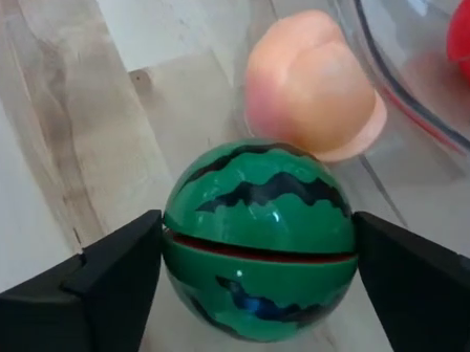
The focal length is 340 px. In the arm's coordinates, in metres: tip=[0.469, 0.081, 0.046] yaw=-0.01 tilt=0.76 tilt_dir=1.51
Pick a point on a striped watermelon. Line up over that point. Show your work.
Striped watermelon: at (259, 240)
Spot straight below the gripper: (257, 225)
Gap right in the picture ≈ -0.002 m
Gap up in the picture ≈ -0.009 m
Picture right, in the arm's axes = (cos(yaw), sin(yaw)) = (cos(-0.01), sin(-0.01)) = (1.000, -0.010)
Picture up, in the arm's axes = (-sin(yaw), cos(yaw)) = (0.010, 1.000)
Move = gap right × picture right + gap up × picture up = -0.002 × (1.000, -0.010) + (-0.009) × (0.010, 1.000) = (-0.002, -0.009) m
New position = tip + move = (0.469, 0.081) + (-0.002, -0.009) = (0.467, 0.072) m
Length of the move = √((-0.002)² + (-0.009)²) = 0.009 m
Lined up to begin with (within 0.02 m)? 0.009 < 0.02, so yes
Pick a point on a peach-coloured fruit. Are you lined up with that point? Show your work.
Peach-coloured fruit: at (312, 85)
Spot straight below the gripper: (257, 225)
Gap right in the picture ≈ 0.021 m
Gap up in the picture ≈ 0.047 m
Picture right, in the arm's axes = (cos(yaw), sin(yaw)) = (cos(-0.01), sin(-0.01)) = (1.000, -0.010)
Picture up, in the arm's axes = (-sin(yaw), cos(yaw)) = (0.010, 1.000)
Move = gap right × picture right + gap up × picture up = 0.021 × (1.000, -0.010) + 0.047 × (0.010, 1.000) = (0.021, 0.047) m
New position = tip + move = (0.469, 0.081) + (0.021, 0.047) = (0.490, 0.128) m
Length of the move = √(0.021² + 0.047²) = 0.051 m
Lined up (within 0.02 m)? 0.051 ≥ 0.02, so no
